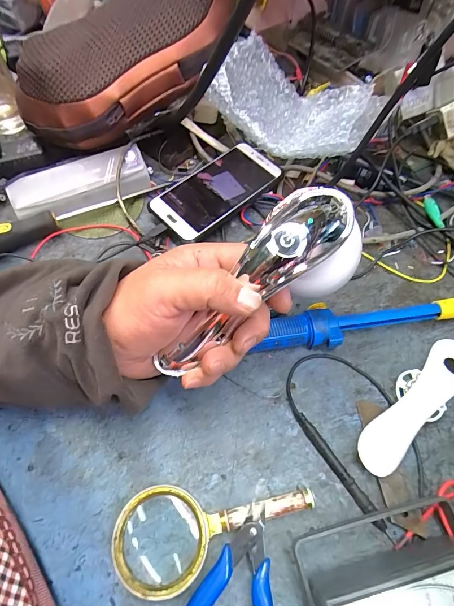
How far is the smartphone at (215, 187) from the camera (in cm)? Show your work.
Edges: (166, 226), (264, 156)
Actual span parallel to the image plane: about 14.1 cm
Span in pixels = sqrt((264 - 166)^2 + (226 - 156)^2) = 120 px
Focal length: about 350 px
Depth = focal length * actual span / span in pixels = 350 * 14.1 / 120 = 41.1 cm
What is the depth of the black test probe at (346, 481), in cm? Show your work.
Edges: (297, 412), (388, 536)
Actual span parallel to the image plane: about 12.4 cm
Span in pixels = sqrt((388 - 297)^2 + (536 - 412)^2) = 154 px
Depth = focal length * actual span / span in pixels = 350 * 12.4 / 154 = 28.2 cm
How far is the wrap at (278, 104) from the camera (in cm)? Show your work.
Edges: (216, 73), (361, 138)
Actual span parallel to the image plane: about 16.8 cm
Span in pixels = sqrt((361 - 216)^2 + (138 - 73)^2) = 159 px
Depth = focal length * actual span / span in pixels = 350 * 16.8 / 159 = 37.0 cm
